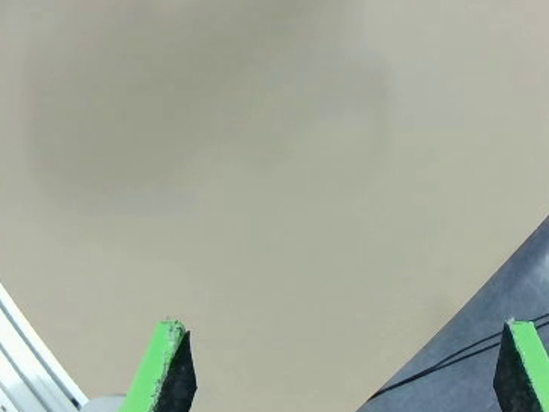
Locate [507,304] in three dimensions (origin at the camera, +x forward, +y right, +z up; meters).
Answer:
(1.210, 0.549, -0.235)

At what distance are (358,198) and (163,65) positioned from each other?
178 mm

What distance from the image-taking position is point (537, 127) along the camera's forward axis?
38.5 cm

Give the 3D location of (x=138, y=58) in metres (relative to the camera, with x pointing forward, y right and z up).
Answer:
(0.408, -0.107, 0.114)

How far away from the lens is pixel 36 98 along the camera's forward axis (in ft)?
1.338

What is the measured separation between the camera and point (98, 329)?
37.4 cm

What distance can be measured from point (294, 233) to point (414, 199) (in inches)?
3.43

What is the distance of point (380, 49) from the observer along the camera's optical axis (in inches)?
15.76

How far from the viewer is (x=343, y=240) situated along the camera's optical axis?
37.7 cm

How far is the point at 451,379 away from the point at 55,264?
1.052 meters

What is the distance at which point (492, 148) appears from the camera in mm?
383

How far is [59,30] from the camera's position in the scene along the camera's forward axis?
417mm

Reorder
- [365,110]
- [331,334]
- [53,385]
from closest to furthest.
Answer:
[331,334] < [365,110] < [53,385]

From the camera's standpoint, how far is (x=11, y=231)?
390mm

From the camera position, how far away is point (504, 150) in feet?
1.255

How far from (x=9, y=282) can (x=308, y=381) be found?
23.3 centimetres

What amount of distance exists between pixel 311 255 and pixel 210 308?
7.9 centimetres

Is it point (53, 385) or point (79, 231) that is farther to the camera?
point (53, 385)

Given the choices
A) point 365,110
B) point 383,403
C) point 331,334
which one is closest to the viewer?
point 331,334

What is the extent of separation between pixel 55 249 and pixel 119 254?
0.052m

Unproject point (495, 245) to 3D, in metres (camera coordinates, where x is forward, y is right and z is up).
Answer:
(0.371, 0.157, -0.028)

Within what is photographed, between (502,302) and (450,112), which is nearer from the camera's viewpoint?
(450,112)

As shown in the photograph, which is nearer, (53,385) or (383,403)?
(53,385)
